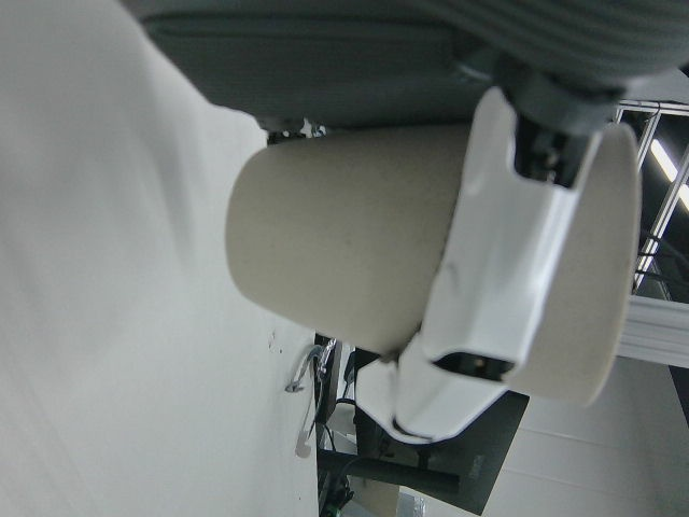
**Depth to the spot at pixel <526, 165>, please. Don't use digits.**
seven centimetres

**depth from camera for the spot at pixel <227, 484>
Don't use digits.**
forty-five centimetres

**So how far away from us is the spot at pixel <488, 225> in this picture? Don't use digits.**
eight centimetres

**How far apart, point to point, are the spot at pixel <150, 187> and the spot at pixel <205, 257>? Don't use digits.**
eight centimetres

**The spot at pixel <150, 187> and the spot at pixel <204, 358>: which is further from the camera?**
the spot at pixel <204, 358>

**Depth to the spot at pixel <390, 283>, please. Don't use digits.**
eleven centimetres

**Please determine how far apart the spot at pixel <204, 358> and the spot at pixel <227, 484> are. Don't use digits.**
sixteen centimetres

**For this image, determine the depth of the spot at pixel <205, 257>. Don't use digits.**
thirty-four centimetres

